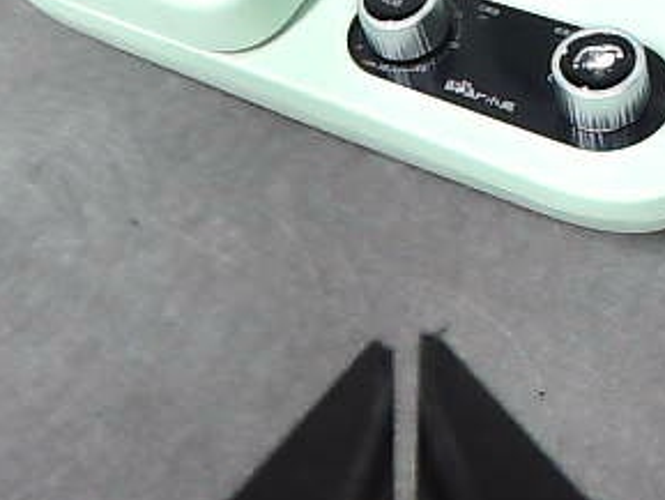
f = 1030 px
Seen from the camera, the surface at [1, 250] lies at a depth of 48.5 cm.
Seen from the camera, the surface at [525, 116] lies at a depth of 37.1 cm.
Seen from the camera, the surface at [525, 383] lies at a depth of 38.2 cm.
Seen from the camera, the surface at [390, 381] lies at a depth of 12.4 cm.
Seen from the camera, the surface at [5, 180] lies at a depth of 50.6 cm.
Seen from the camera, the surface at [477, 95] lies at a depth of 38.2 cm.
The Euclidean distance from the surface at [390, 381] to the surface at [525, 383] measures 26.7 cm.
